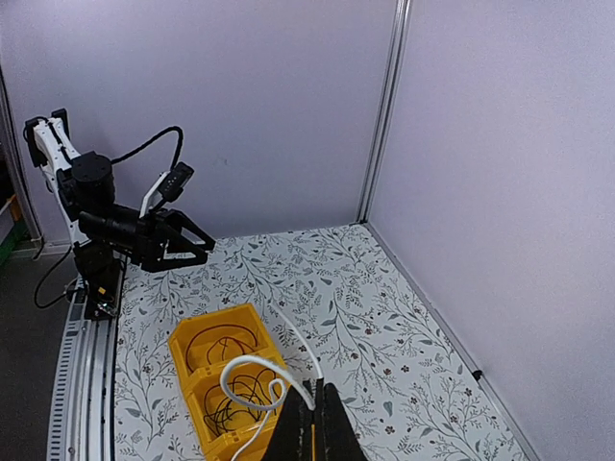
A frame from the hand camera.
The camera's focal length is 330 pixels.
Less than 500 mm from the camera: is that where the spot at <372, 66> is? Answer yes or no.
No.

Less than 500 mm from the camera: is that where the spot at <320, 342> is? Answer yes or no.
No.

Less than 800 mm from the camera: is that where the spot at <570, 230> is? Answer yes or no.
Yes.

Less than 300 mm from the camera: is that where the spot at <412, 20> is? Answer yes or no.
No.

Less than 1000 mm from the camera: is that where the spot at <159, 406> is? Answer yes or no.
Yes.

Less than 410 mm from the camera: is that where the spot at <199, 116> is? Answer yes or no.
No.

